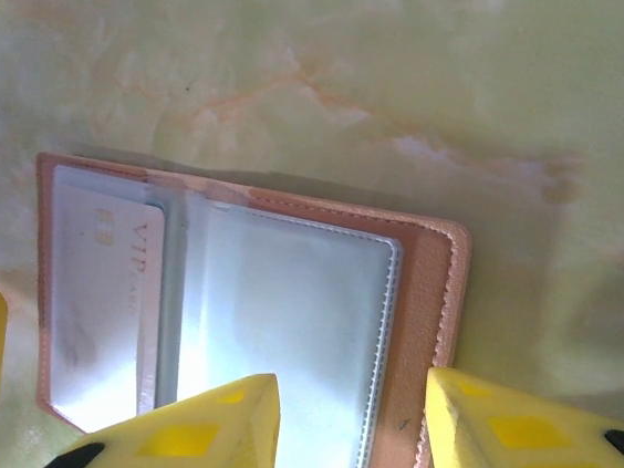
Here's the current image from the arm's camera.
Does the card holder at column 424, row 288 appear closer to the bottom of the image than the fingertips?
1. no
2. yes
1
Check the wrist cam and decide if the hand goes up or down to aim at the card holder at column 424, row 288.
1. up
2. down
1
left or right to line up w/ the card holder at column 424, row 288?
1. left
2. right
2
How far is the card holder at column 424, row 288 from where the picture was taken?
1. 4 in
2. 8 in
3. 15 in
1
